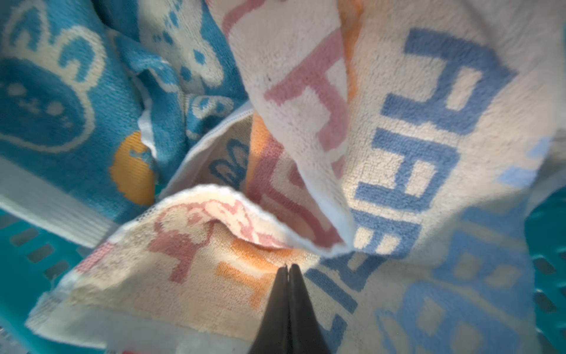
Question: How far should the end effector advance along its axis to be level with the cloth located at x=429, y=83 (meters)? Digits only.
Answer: 0.023

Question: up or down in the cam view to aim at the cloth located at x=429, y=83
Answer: up

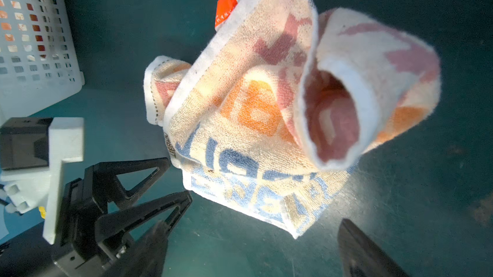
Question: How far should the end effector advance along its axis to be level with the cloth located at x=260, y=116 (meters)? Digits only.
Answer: 0.073

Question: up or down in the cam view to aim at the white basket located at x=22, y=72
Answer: up

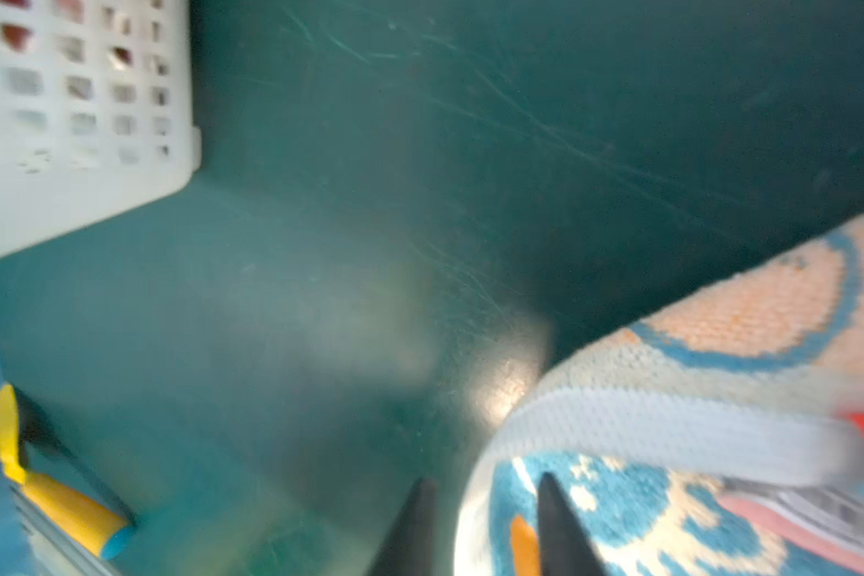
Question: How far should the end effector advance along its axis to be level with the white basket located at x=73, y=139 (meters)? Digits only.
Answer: 0.068

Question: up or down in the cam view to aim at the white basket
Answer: up

